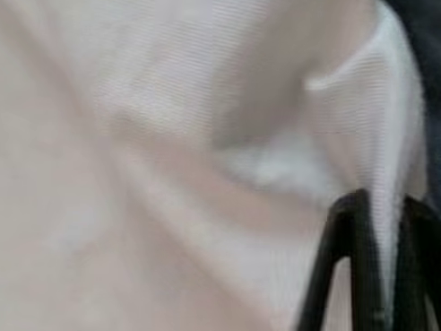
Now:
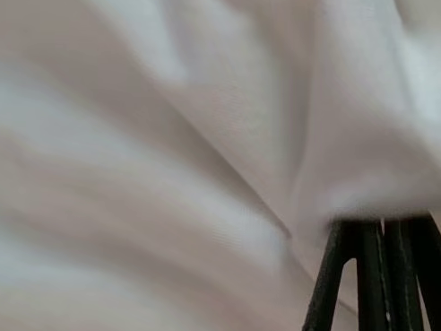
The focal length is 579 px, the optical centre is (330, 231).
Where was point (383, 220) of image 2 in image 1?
moved
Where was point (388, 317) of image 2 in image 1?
on the gripper
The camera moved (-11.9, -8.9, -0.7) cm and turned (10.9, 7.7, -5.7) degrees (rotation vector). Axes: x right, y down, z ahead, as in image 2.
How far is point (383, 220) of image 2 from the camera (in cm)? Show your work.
Same point in image 1: it moved, so can't triangulate
Depth ≈ 11.4 cm
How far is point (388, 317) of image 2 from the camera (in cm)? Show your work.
Same point in image 1: it moves with the camera, so can't triangulate
Depth ≈ 9.6 cm
